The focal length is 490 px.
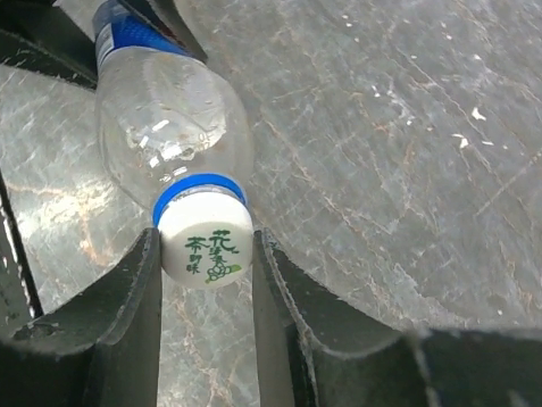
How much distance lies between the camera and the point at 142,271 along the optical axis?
0.105 m

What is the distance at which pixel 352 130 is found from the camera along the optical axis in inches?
14.69

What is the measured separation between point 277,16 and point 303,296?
0.332 metres

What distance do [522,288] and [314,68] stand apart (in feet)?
0.705

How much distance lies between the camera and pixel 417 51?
0.387 metres

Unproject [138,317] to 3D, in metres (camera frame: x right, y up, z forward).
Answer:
(-0.023, -0.020, 0.085)

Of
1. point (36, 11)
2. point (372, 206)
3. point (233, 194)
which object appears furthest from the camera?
point (372, 206)

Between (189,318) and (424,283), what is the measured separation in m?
0.166

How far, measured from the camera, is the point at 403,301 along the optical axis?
0.357m

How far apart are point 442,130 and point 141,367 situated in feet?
1.113

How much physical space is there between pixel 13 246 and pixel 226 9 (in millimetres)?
243

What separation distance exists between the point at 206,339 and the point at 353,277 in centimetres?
11.2

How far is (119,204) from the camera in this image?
1.152 feet

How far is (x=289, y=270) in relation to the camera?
10.9 centimetres

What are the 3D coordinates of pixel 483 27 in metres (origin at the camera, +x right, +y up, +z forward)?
(0.163, 0.136, 0.394)

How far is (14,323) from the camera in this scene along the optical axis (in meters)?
0.331

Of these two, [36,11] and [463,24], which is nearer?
[36,11]

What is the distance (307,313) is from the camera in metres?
0.086

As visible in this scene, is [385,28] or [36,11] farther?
[385,28]

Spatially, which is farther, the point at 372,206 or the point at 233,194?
the point at 372,206

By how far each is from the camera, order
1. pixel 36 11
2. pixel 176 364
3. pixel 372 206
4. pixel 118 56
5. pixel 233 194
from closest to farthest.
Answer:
pixel 233 194 < pixel 118 56 < pixel 36 11 < pixel 176 364 < pixel 372 206

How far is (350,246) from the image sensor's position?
36.0 centimetres

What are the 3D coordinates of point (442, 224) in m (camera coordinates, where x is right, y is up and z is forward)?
(0.121, -0.015, 0.368)
